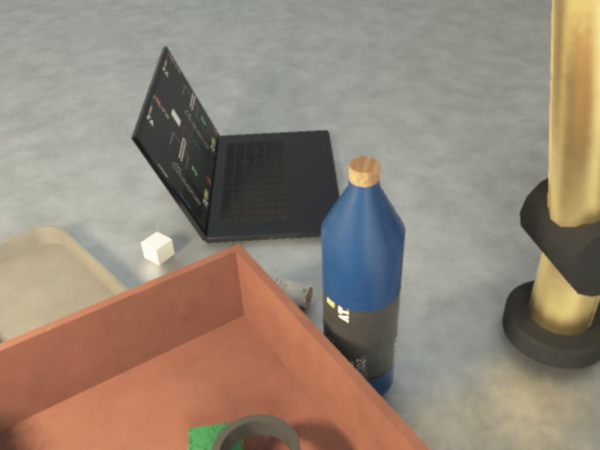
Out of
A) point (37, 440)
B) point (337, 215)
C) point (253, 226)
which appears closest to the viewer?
point (337, 215)

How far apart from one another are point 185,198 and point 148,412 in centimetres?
34.7

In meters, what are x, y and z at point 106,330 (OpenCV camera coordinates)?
(-0.233, 0.127, 0.758)

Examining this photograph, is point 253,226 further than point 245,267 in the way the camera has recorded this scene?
Yes

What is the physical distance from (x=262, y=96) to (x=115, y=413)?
869 mm

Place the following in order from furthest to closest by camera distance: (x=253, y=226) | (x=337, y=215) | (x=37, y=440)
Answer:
(x=253, y=226) → (x=37, y=440) → (x=337, y=215)

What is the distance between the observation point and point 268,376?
2.602 feet

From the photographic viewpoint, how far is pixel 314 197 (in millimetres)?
1087

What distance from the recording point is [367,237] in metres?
0.616

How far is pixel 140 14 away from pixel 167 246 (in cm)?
119.0

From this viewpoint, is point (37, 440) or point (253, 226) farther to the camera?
point (253, 226)

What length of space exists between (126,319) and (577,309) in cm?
55.0

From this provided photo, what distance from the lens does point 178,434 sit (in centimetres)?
73.1

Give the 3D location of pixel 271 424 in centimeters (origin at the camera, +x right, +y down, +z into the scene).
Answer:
(-3.1, 21.6, 68.1)

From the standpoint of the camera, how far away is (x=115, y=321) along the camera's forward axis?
2.489ft

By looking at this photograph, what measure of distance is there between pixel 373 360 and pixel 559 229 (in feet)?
0.844

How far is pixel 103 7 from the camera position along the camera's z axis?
77.86 inches

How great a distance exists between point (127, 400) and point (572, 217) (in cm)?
56.5

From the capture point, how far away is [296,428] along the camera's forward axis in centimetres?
73.0

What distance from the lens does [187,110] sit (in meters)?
1.138

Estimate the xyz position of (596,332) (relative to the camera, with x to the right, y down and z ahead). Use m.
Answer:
(0.375, 0.136, 0.786)

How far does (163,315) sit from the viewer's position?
797 millimetres
